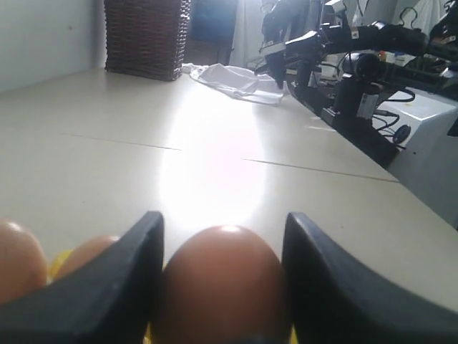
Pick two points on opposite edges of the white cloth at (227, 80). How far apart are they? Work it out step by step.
Actual size ≈ 36.8 cm
Edges: (189, 73), (283, 92)
Apparent size = sqrt((283 - 189)^2 + (92 - 73)^2) = 96 px
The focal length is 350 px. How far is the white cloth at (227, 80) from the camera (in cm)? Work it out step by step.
Distance = focal length * actual size / apparent size = 350 * 36.8 / 96 = 134.2 cm
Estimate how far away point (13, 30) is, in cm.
70.8
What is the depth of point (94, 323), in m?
0.062
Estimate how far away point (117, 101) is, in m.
0.820
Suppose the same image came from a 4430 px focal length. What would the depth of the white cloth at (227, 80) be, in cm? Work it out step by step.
Distance = focal length * actual size / apparent size = 4430 * 36.8 / 96 = 1698.2 cm
